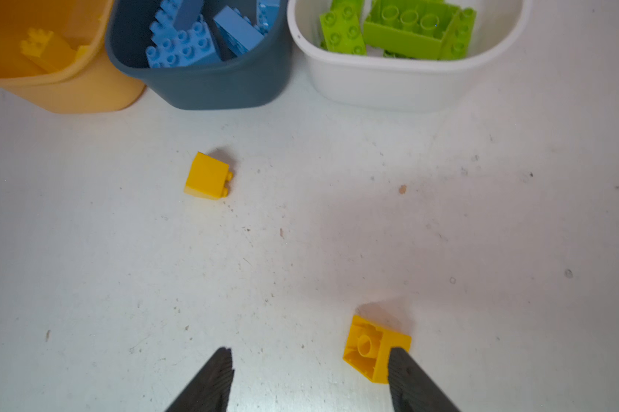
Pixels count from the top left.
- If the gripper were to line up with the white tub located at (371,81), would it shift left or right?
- Right.
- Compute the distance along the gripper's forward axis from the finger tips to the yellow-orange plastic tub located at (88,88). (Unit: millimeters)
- 211 millimeters.
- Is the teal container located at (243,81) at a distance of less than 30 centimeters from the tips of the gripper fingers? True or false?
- True.
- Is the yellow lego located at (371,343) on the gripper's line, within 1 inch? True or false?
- False.
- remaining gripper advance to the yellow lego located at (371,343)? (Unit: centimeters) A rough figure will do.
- 5 centimeters.
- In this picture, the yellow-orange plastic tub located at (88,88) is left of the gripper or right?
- Left.
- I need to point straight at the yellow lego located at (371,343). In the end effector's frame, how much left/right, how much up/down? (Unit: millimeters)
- Right: 46 millimeters and down: 59 millimeters.
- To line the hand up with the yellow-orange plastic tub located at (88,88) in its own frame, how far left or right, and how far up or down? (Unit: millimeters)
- Left: 209 millimeters and up: 87 millimeters.
